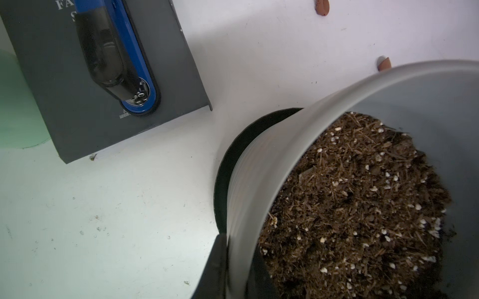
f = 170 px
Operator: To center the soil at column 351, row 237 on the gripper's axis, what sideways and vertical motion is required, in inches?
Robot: right by 4.2 in; down by 2.0 in
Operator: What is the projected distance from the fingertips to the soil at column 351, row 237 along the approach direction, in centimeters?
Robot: 4.1 cm
